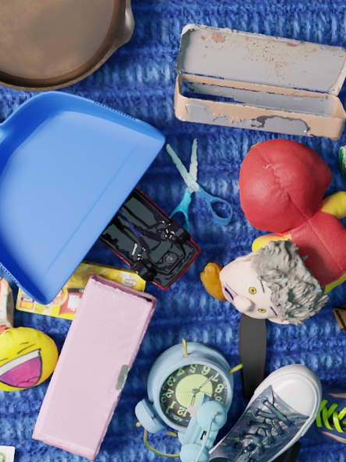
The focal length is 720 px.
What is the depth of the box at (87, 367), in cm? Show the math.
Opposite edges: (124, 285), (61, 448)
Actual size parallel to the image plane ≈ 22.4 cm
Apparent size = √((124 - 61)² + (448 - 285)²) = 175 px
Distance from the camera = focal length · actual size / apparent size = 720 · 22.4 / 175 = 92.2 cm
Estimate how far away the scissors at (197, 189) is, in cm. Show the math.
Opposite edges: (166, 144), (228, 224)
Actual size parallel to the image plane ≈ 13.2 cm
Apparent size = √((228 - 166)² + (224 - 144)²) = 101 px
Distance from the camera = focal length · actual size / apparent size = 720 · 13.2 / 101 = 94.1 cm
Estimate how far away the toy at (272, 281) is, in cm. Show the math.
Opposite edges: (203, 283), (320, 284)
Actual size parallel to the image plane ≈ 14.8 cm
Apparent size = √((320 - 203)² + (284 - 283)²) = 117 px
Distance from the camera = focal length · actual size / apparent size = 720 · 14.8 / 117 = 91.1 cm
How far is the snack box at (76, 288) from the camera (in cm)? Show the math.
Opposite edges: (23, 311), (129, 269)
Actual size parallel to the image plane ≈ 14.5 cm
Apparent size = √((129 - 23)² + (311 - 269)²) = 114 px
Distance from the camera = focal length · actual size / apparent size = 720 · 14.5 / 114 = 91.6 cm
